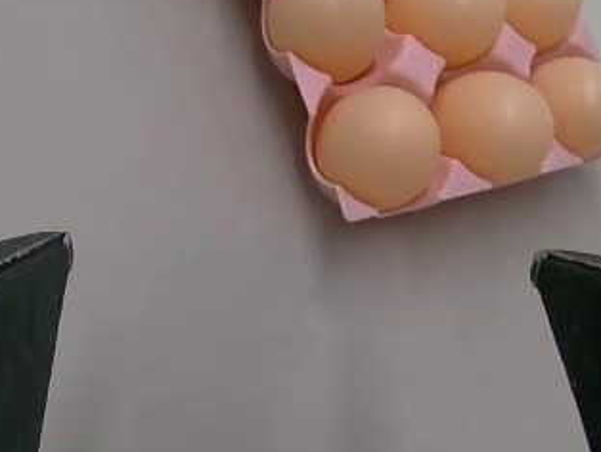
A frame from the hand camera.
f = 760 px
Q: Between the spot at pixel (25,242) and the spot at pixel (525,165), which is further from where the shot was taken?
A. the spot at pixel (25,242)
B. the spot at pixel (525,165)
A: B.
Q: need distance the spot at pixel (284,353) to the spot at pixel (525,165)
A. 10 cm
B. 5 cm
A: A.
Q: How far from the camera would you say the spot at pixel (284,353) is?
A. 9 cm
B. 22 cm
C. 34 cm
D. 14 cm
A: B.
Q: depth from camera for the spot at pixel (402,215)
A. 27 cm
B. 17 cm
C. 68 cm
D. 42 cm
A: A.
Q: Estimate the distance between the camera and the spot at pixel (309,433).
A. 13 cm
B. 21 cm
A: B.
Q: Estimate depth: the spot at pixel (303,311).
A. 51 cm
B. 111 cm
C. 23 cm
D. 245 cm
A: C.
